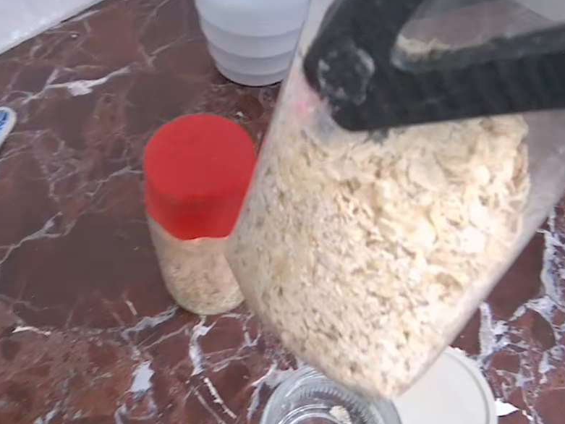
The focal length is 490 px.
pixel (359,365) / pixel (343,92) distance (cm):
6.8
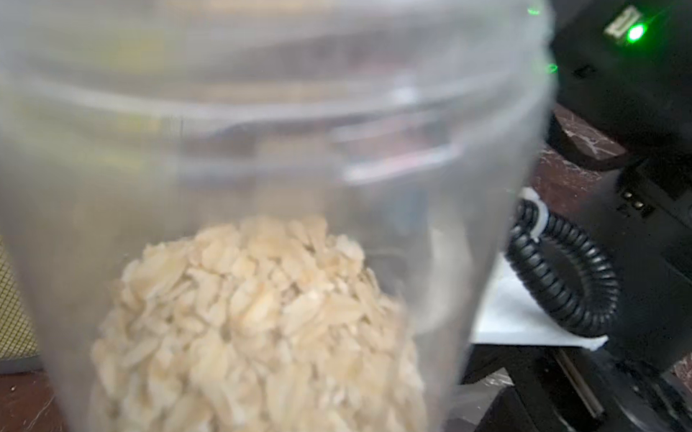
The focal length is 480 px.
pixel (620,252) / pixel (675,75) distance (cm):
6.3
